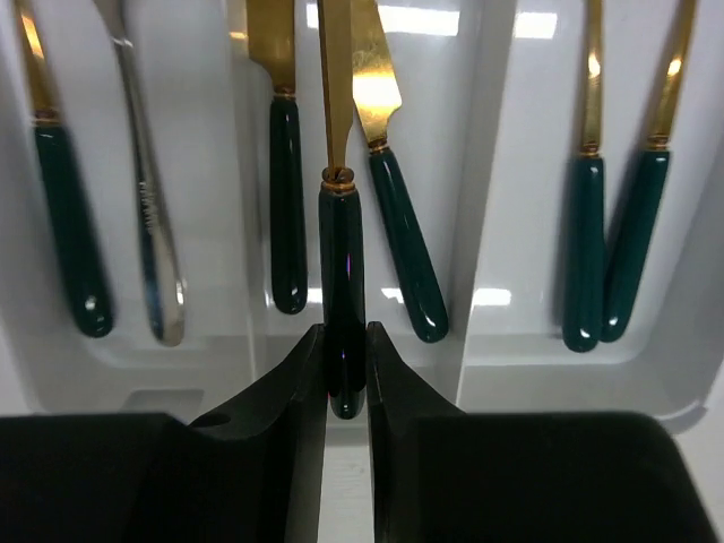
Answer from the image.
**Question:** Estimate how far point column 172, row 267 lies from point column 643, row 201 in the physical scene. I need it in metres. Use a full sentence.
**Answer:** The distance from point column 643, row 201 to point column 172, row 267 is 0.19 m.

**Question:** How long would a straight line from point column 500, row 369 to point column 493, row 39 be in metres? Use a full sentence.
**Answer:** The segment joining point column 500, row 369 and point column 493, row 39 has a length of 0.14 m.

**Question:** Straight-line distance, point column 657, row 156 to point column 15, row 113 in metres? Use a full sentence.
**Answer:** The distance from point column 657, row 156 to point column 15, row 113 is 0.23 m.

